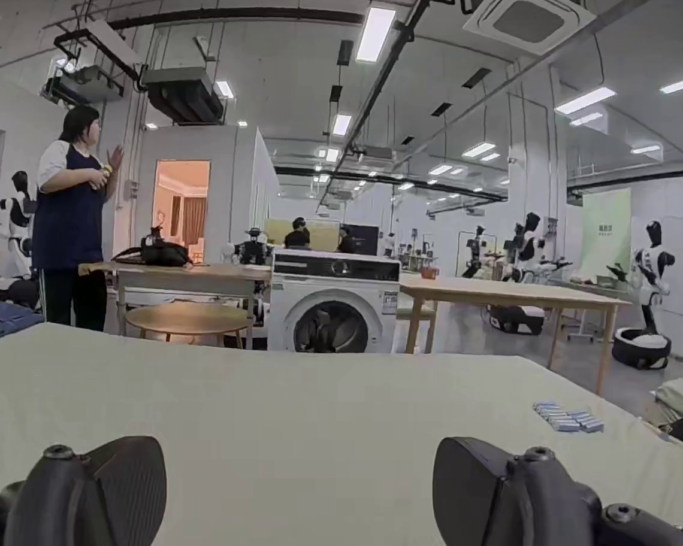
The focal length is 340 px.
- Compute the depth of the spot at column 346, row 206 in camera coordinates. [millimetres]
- about 8292 mm
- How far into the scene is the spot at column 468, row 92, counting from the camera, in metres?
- about 7.572 m
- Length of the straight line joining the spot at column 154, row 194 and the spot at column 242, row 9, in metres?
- about 4.009 m
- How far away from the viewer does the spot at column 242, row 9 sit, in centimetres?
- about 317.1 cm
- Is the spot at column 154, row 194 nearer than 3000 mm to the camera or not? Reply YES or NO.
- NO
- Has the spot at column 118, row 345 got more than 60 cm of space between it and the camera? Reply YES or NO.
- YES
